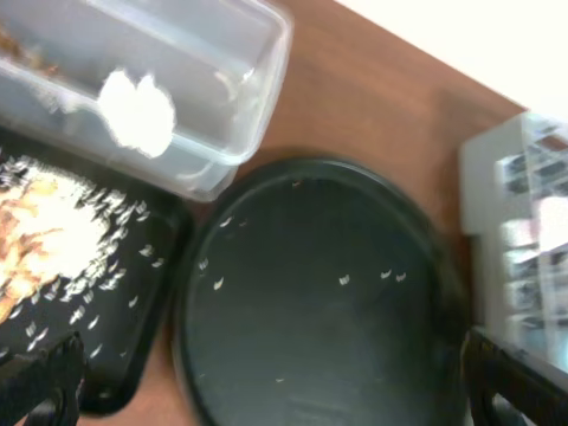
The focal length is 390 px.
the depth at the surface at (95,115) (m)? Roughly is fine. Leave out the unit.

0.30

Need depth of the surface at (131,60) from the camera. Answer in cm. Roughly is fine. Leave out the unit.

41

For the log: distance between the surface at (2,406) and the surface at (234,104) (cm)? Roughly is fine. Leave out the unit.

41

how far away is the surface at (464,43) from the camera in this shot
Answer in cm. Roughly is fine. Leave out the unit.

64

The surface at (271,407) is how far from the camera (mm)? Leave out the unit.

361

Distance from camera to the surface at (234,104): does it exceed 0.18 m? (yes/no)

Yes.

